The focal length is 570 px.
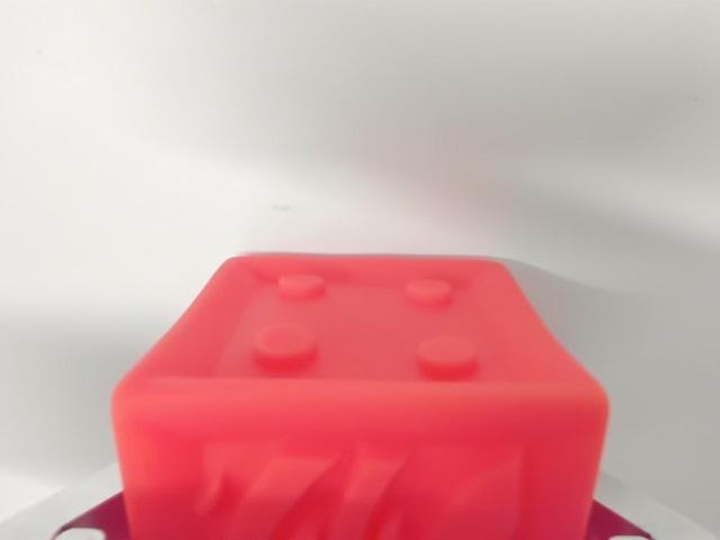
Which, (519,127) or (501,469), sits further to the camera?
(519,127)

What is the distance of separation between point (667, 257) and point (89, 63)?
0.112m

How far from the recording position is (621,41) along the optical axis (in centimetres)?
9.9

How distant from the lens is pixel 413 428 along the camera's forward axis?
6.5 cm

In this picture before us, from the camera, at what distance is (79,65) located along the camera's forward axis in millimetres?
101

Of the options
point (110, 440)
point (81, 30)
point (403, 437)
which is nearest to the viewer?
point (403, 437)

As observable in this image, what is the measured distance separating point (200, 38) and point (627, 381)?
106 millimetres

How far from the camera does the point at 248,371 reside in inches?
2.73

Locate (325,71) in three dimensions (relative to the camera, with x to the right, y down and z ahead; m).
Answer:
(-0.008, -0.035, 0.101)

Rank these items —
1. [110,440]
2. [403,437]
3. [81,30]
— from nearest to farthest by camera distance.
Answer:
[403,437]
[81,30]
[110,440]

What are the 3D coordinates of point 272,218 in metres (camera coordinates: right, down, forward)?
(-0.018, -0.010, 0.109)

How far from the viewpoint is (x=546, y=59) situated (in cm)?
10.0

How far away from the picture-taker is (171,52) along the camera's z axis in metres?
0.100

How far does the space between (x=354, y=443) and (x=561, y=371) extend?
1.06 inches

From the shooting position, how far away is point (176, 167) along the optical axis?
0.347 ft

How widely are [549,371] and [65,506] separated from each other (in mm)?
68

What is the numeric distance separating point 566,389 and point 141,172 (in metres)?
0.083

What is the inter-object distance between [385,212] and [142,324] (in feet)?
0.177

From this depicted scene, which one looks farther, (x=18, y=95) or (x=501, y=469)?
(x=18, y=95)

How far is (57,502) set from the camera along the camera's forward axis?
0.081 meters

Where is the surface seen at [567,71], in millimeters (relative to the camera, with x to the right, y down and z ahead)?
(35, -35, 101)

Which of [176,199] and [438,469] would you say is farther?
[176,199]

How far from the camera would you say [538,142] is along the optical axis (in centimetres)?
10.4
